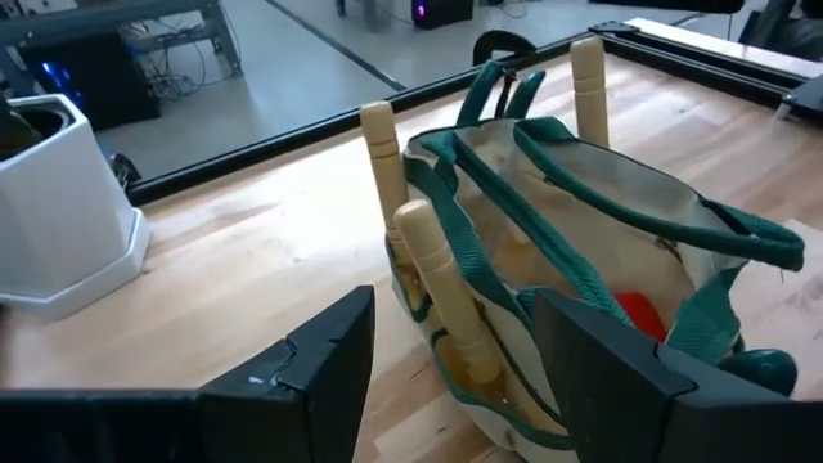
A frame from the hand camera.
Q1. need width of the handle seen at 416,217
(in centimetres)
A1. Approximately 1.7 cm

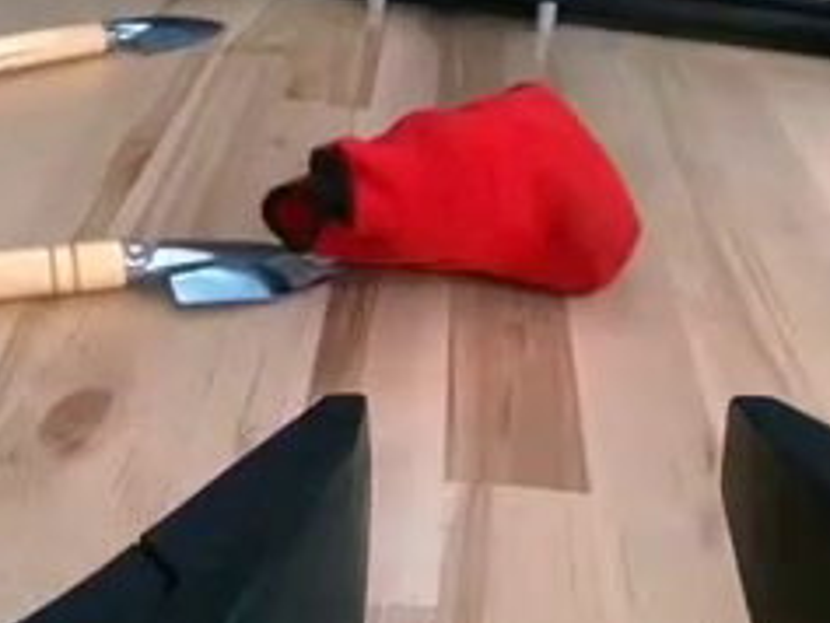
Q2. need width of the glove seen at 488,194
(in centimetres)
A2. Approximately 6.0 cm

